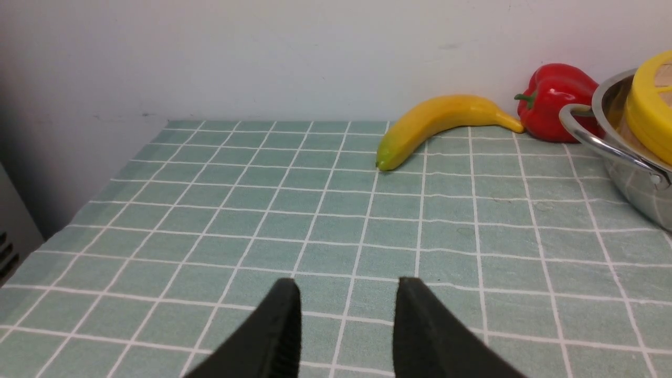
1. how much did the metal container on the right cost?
can't tell from the photo
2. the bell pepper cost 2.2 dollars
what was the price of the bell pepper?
2.2 dollars
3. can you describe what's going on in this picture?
a table with a checked cloth has a banana-like fruit and a bell pepper near its far edge. a metal container with something round and yellow in it is partly in view on the right, and two dark gripper fingers poke up from the bottom.
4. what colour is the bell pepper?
it's red with a green stem.
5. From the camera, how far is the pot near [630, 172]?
37.1 centimetres
